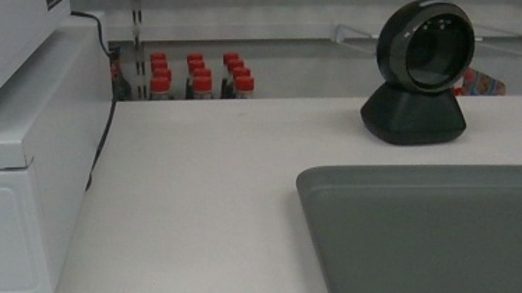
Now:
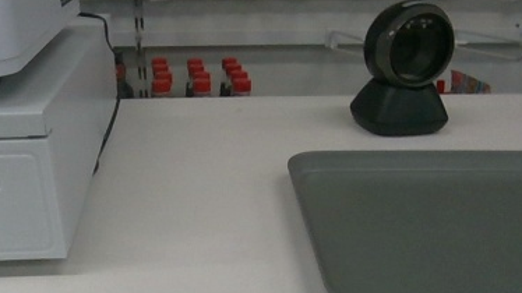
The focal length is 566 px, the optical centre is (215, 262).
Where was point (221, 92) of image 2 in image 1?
[222, 90]
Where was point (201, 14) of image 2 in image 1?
[202, 7]
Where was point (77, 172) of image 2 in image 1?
[65, 197]
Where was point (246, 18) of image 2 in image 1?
[249, 11]
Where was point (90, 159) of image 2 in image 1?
[80, 177]
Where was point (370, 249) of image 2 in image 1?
[388, 283]
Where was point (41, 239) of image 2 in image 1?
[23, 278]
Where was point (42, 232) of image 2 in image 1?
[25, 270]
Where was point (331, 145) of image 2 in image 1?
[341, 156]
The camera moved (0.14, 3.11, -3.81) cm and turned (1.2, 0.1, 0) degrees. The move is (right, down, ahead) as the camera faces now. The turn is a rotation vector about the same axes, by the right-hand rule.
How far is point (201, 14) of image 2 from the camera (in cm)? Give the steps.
Match in image 1: (202, 7)
Lens distortion: small
Without the rotation = (202, 7) rotated by (-1.2, -0.1, 0) degrees = (201, 21)
Disparity in y = 21 - 14 = 7 px, too small to triangulate
Estimated depth ≈ 118.5 cm
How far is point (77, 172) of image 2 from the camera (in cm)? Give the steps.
Match in image 1: (65, 197)
Lens distortion: small
Without the rotation = (65, 197) rotated by (-1.2, -0.1, 0) degrees = (64, 209)
Disparity in y = 209 - 172 = 37 px
Pixels from centre = 209 - 262 = -53 px
Depth = (focal length · move down - pixels from centre · move ahead) / disparity = (566 · 3.11 - (-53) · (-3.81)) / 37 = (1760.26 - 201.93) / 37 = 1558.33 / 37 = 42.1 cm
